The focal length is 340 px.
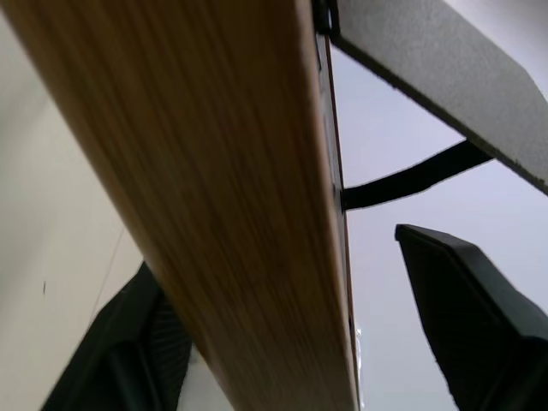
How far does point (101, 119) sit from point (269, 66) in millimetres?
23

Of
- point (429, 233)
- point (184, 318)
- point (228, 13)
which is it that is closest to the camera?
point (228, 13)

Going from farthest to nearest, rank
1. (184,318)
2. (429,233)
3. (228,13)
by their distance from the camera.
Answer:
(429,233), (184,318), (228,13)

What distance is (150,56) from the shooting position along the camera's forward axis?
4.1 cm

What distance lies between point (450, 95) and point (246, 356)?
0.064 metres

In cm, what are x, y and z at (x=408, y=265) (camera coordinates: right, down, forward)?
(4.0, 1.7, 9.7)

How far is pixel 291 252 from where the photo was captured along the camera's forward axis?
0.184 ft

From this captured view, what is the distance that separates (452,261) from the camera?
0.073 m

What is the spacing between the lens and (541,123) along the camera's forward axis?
86 millimetres

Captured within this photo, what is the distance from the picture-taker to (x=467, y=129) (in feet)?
0.205

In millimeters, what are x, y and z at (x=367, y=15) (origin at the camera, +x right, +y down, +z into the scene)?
(16, -31, 55)

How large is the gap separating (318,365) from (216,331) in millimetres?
23

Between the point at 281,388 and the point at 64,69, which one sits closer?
the point at 64,69

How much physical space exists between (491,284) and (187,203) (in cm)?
5.9

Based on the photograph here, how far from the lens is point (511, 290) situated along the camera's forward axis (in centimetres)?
6.4

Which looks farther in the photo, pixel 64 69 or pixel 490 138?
pixel 490 138

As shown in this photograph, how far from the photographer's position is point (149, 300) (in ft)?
0.220

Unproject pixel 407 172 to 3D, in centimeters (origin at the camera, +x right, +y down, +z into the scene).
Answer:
(4.6, -1.1, 11.2)

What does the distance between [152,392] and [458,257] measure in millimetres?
69

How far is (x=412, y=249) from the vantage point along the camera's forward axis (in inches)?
3.67

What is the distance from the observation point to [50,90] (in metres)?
0.044
